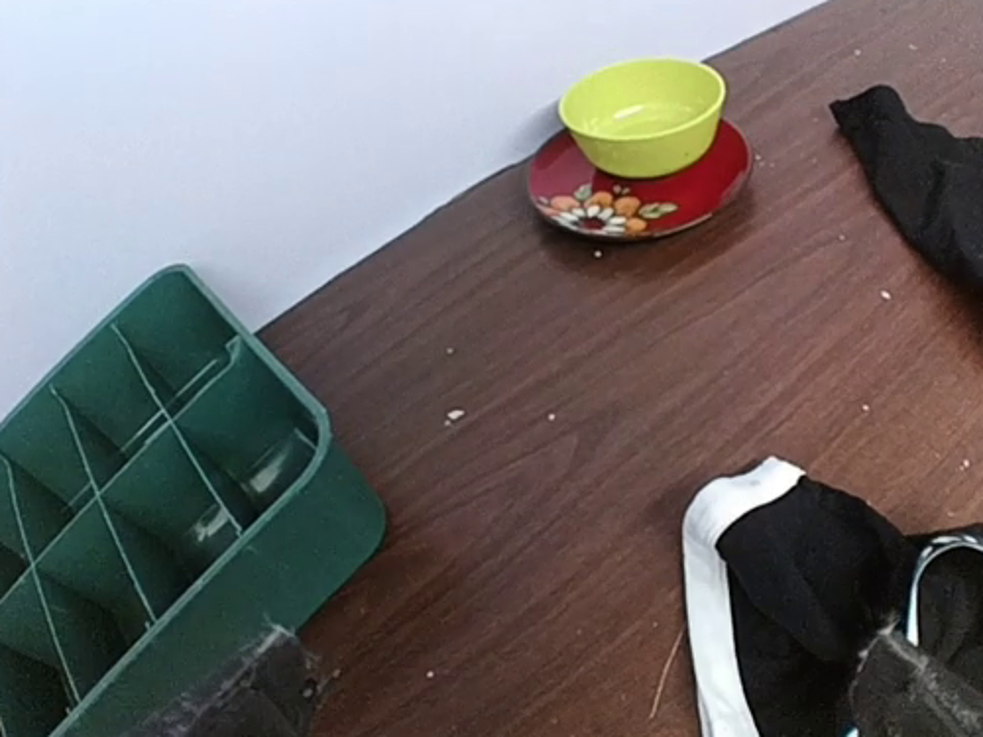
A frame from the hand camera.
Operator: Would shoving the bowl seen at (641, 116) leftward bring it closer to the middle of the picture?
Robot: yes
Operator: Where would you grab the green tray seen at (166, 506), its left or right side, to pull it in toward the middle of the image?
Robot: right
